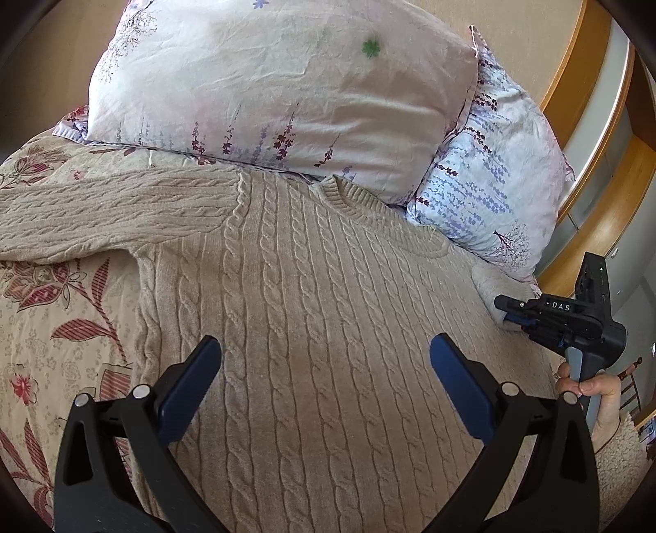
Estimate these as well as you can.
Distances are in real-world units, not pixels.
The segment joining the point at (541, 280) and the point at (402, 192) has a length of 1635 millimetres.
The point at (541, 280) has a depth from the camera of 1250 millimetres.
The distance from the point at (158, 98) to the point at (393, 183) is 318 millimetres.
